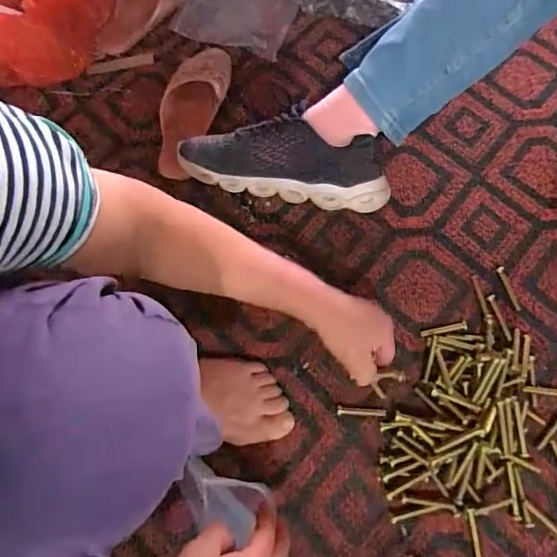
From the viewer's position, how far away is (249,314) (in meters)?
0.592

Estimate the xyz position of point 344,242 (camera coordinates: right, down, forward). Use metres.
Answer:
(0.087, -0.049, 0.604)

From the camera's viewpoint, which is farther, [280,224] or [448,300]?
[280,224]

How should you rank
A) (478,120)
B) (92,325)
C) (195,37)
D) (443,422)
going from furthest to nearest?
(195,37)
(478,120)
(443,422)
(92,325)

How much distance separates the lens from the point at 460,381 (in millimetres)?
527

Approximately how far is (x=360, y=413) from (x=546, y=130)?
0.440 m

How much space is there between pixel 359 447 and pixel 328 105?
380 millimetres

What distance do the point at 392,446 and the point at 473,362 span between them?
124 mm

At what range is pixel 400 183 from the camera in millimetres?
604

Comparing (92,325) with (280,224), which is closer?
(92,325)

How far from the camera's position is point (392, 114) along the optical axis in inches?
20.74

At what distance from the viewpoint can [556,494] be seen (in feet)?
1.649

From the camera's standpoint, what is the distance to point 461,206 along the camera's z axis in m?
0.584

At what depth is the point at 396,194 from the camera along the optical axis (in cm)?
60.4

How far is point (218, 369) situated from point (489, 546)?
328 mm

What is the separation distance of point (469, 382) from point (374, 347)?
0.407ft

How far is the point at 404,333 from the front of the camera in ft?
1.850

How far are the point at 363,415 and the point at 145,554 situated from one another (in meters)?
0.261

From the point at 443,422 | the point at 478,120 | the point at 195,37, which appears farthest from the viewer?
the point at 195,37

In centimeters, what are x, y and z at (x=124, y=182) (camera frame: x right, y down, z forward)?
(-12.1, -8.1, 39.2)

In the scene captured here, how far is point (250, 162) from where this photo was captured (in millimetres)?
559

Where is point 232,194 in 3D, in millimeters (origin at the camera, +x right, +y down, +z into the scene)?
(-57, -115, 633)

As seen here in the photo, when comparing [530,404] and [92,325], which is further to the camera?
[530,404]
